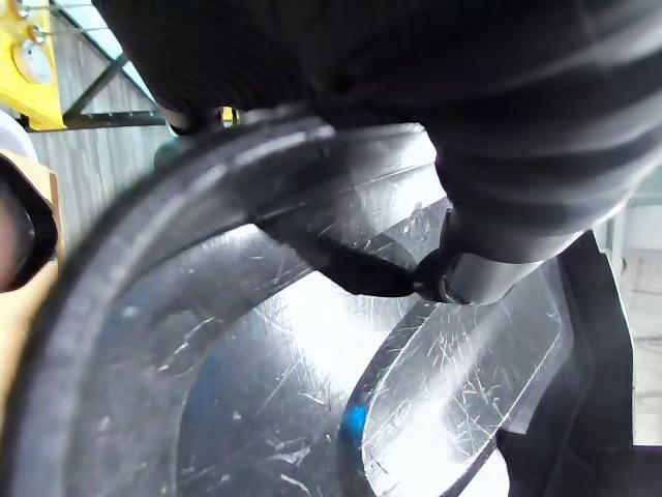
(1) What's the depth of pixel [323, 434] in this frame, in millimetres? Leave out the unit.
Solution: 144
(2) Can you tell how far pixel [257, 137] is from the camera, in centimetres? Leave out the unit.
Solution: 8.5
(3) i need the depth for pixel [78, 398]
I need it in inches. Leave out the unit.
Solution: 3.3
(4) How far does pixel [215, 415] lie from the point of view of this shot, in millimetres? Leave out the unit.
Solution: 142
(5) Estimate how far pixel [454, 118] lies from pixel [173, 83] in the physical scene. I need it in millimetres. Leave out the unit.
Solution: 75
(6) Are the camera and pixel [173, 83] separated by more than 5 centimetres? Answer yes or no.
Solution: yes
